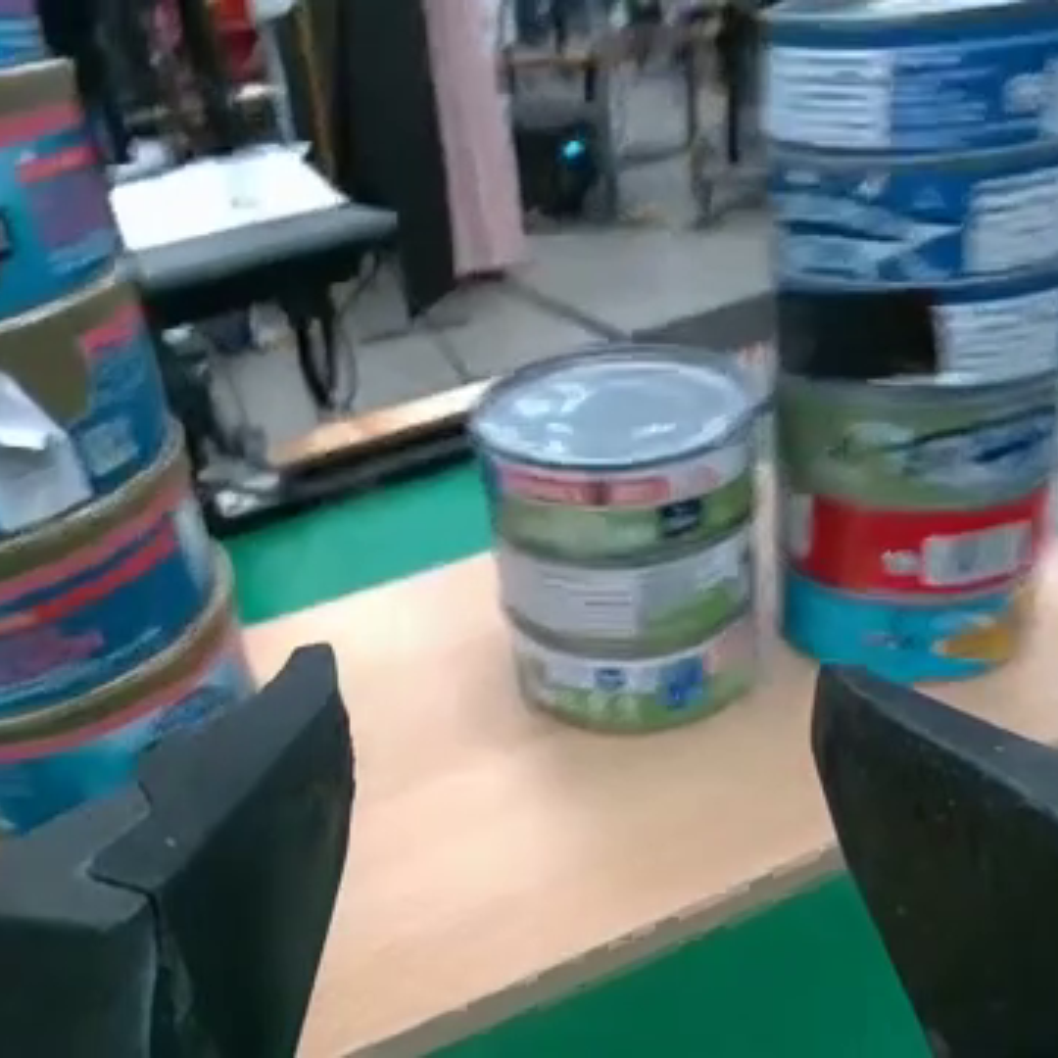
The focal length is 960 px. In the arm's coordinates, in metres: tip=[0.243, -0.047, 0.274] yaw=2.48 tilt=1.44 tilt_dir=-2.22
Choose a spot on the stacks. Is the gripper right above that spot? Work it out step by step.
Stacks: at (630, 536)
Where the gripper would land: below the image
Offset right in the image ≈ 0.016 m
Offset up in the image ≈ 0.141 m
Image right, in the arm's axes = (cos(yaw), sin(yaw)) = (cos(2.48), sin(2.48)) = (-0.789, 0.614)
Image up, in the arm's axes = (-sin(yaw), cos(yaw)) = (-0.614, -0.789)
Move = offset right × image right + offset up × image up = 0.016 × (-0.789, 0.614) + 0.141 × (-0.614, -0.789) = (-0.099, -0.101) m
Target = tip + move = (0.243, -0.047) + (-0.099, -0.101) = (0.144, -0.148) m
Distance to move = √((-0.099)² + (-0.101)²) = 0.141 m
Lined up (within 0.02 m)? 0.141 ≥ 0.02, so no
